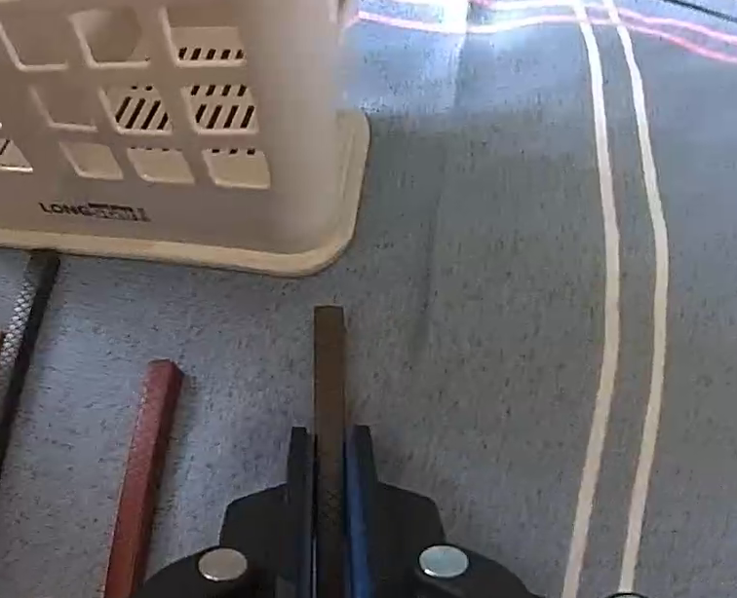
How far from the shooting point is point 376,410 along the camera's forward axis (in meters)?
0.13

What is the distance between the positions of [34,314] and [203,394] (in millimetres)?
54

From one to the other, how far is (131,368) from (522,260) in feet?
0.33

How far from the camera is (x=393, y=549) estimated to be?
0.08 m

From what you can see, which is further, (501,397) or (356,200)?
(356,200)

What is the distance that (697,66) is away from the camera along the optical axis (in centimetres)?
17.7

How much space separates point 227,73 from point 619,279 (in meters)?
0.10

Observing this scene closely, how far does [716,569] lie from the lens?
108 millimetres

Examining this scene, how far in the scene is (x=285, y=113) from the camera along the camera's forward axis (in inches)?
4.16

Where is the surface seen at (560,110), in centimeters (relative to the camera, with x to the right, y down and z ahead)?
(5.8, -5.6, 16.8)

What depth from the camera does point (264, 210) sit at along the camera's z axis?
0.13 metres

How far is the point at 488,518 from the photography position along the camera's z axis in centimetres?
11.9

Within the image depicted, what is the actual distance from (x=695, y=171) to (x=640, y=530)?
0.10 meters

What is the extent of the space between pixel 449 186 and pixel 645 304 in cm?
6.0

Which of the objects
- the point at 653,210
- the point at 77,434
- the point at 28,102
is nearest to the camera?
the point at 28,102

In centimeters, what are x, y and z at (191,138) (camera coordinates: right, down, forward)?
(-3.4, -3.1, 11.0)

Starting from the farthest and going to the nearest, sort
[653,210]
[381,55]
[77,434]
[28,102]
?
[381,55]
[653,210]
[77,434]
[28,102]

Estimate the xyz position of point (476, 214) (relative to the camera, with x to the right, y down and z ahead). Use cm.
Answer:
(2.8, -2.2, 15.4)

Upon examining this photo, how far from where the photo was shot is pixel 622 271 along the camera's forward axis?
0.14 m

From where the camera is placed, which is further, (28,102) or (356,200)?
(356,200)

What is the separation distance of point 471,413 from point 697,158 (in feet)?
0.34

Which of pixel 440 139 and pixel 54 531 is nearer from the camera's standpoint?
pixel 54 531

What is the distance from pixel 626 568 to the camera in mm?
112
